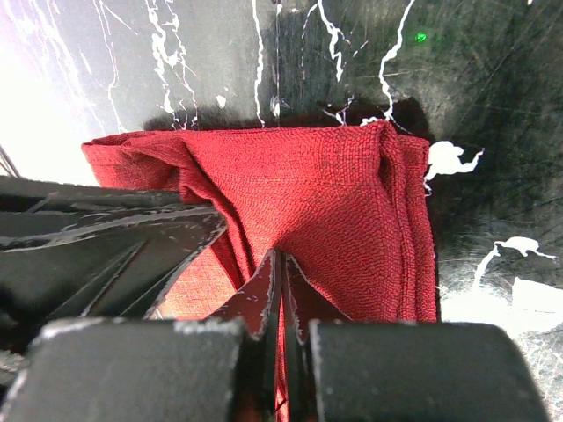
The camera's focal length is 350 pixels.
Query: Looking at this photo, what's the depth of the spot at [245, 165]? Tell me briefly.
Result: I'd say 12.3 centimetres.
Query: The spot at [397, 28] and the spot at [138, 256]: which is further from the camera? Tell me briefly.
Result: Probably the spot at [138, 256].
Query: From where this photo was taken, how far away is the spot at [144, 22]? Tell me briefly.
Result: About 13.6 centimetres from the camera.
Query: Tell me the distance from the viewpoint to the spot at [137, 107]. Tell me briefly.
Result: Roughly 17.2 centimetres from the viewpoint.
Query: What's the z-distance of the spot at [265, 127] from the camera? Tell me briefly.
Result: Around 12.4 centimetres.
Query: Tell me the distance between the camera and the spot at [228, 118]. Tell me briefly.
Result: 13.4 centimetres.
